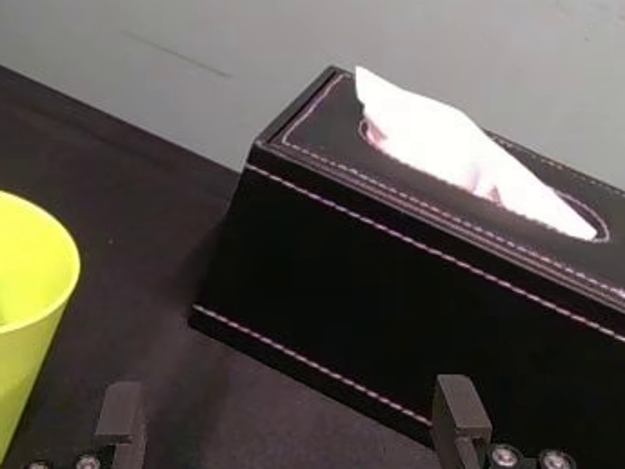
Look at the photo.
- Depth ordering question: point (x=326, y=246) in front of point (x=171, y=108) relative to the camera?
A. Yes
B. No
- A.
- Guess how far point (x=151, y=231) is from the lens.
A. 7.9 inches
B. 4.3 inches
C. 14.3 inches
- C.
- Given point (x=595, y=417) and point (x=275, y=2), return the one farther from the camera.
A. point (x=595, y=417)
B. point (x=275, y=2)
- B.
